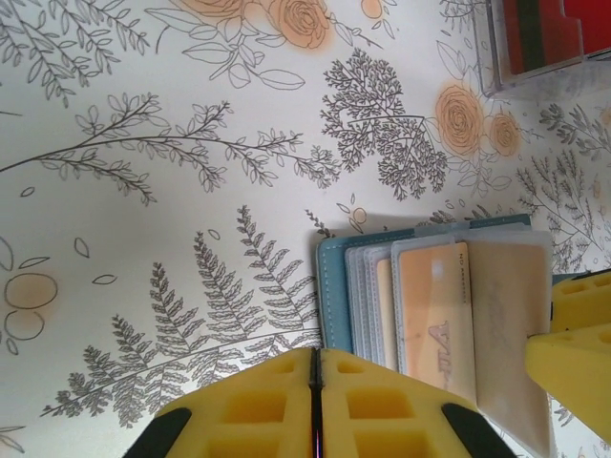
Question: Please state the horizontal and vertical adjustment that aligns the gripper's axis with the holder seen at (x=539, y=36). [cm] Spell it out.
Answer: Right by thirteen centimetres; up by eight centimetres

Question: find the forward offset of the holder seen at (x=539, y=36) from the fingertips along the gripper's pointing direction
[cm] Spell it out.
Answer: Seventeen centimetres

